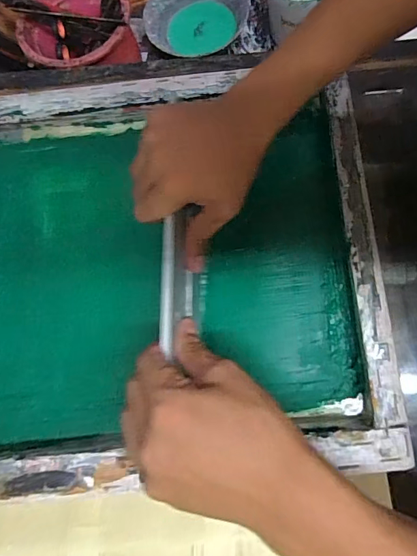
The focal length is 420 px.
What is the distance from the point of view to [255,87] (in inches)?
11.75

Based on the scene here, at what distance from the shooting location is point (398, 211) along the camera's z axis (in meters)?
0.478

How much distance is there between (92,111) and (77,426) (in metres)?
0.291

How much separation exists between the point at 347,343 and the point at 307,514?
0.157 m

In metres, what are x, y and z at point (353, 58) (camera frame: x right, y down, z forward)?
(0.114, -0.172, 0.286)

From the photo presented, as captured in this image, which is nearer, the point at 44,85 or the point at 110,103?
the point at 110,103

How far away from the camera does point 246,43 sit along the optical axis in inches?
23.30

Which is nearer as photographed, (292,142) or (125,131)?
(292,142)

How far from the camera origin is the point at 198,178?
313 millimetres

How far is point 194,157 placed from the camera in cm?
30.9

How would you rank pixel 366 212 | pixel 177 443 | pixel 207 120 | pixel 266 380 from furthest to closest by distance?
pixel 266 380, pixel 366 212, pixel 207 120, pixel 177 443

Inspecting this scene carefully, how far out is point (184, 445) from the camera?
272mm

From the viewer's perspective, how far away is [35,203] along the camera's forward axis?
0.454m

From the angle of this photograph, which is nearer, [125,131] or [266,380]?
[266,380]

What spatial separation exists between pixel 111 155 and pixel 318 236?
0.231 meters

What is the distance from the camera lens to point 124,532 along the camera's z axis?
0.404 meters

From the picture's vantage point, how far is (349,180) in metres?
0.366

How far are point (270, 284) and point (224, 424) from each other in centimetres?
16.0

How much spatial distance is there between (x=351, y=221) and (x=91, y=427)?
0.283 meters

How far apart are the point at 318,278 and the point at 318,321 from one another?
38 mm

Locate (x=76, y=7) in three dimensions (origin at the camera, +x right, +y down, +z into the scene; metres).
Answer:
(-0.200, -0.406, 0.567)

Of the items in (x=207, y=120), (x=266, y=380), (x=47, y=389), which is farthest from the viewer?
(x=47, y=389)

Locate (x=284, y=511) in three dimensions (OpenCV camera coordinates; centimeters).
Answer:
(4.4, 11.4, 26.7)
